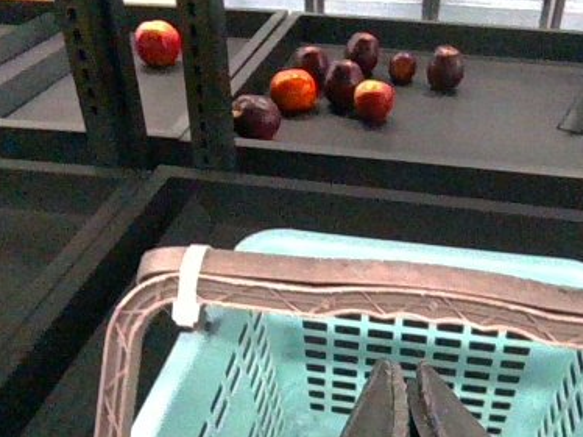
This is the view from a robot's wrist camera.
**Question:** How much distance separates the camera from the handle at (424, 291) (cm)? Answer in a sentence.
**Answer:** From the lens, the handle at (424, 291) is about 25.2 cm away.

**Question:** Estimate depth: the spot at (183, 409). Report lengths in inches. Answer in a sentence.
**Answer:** In camera coordinates, the spot at (183, 409) has a depth of 13.6 in.

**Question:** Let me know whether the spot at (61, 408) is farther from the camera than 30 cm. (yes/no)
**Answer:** Yes.

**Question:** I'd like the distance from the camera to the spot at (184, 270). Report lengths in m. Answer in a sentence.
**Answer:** Measured from the camera, the spot at (184, 270) is 0.271 m away.

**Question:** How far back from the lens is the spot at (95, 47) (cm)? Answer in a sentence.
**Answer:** The spot at (95, 47) appears at a camera distance of 80.3 cm.

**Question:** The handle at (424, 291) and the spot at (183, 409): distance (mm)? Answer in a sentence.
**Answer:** A straight line from the handle at (424, 291) to the spot at (183, 409) would be 166 mm long.

